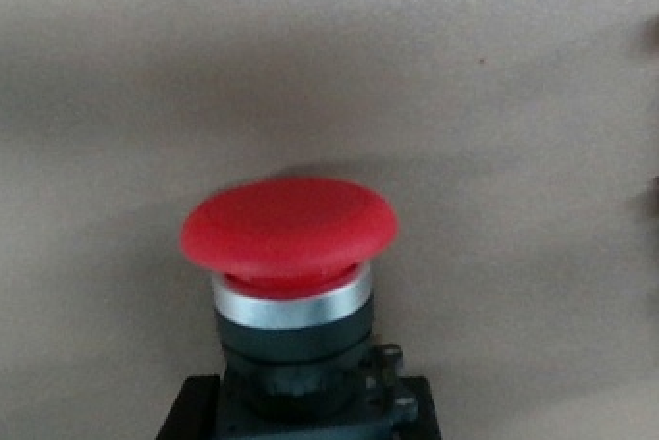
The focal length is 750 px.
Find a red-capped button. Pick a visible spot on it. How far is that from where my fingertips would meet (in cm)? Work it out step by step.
Where the fingertips would meet: pixel (305, 415), depth ≈ 16.4 cm
Red-capped button: pixel (288, 236), depth ≈ 12.3 cm
Ahead = object depth − fingertip depth = 12.3 − 16.4 = -4.1 cm
Right of the fingertips ≈ 0.0 cm
Down from the fingertips ≈ -4.5 cm
Straight-line distance = √(ahead² + right² + down²) = √((-4.1)² + 0.0² + (-4.5)²) = 6.1 cm
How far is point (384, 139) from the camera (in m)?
0.154
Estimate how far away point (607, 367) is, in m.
0.167
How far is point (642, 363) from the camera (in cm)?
16.8
